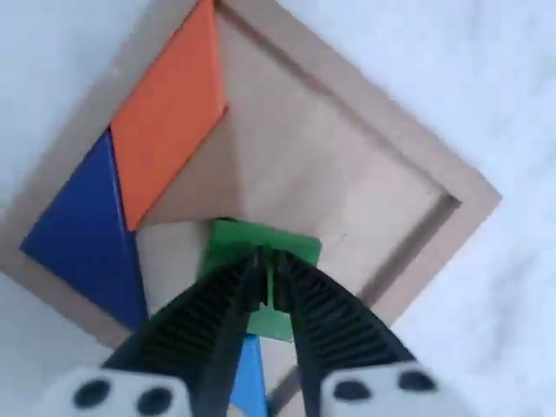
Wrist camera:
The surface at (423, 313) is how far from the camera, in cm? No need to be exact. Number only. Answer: 14
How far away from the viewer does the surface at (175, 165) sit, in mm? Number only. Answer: 125
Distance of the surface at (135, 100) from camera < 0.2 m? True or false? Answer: true
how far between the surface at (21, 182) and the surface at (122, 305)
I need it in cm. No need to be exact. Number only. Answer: 5
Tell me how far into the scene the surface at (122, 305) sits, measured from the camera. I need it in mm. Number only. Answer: 133
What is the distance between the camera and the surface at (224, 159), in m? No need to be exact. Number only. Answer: 0.13
